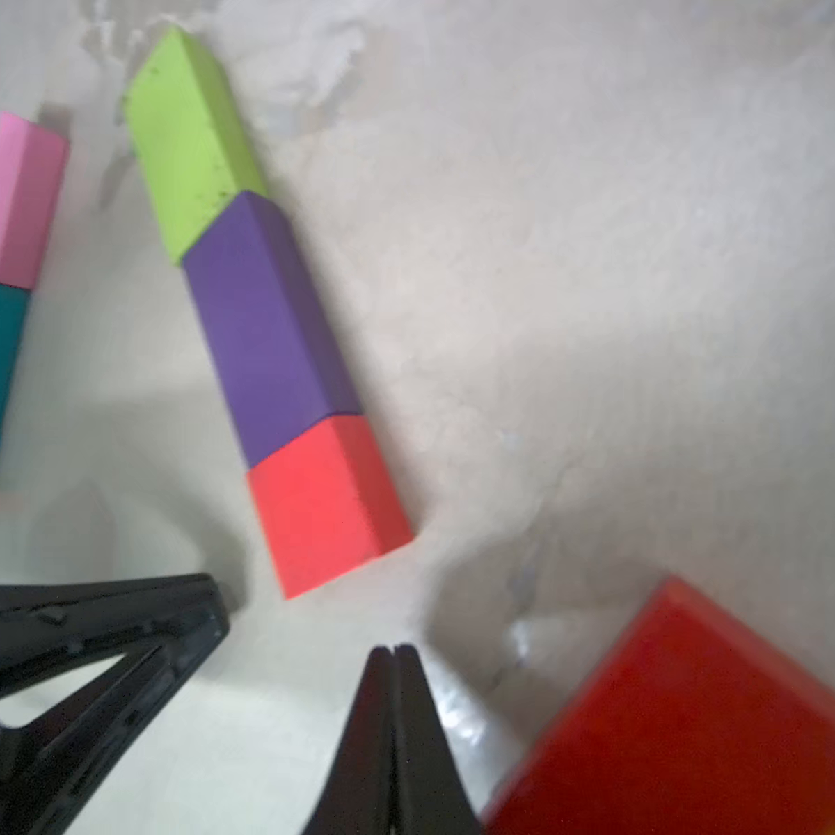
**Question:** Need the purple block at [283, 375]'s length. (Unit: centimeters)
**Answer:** Around 5.6 cm

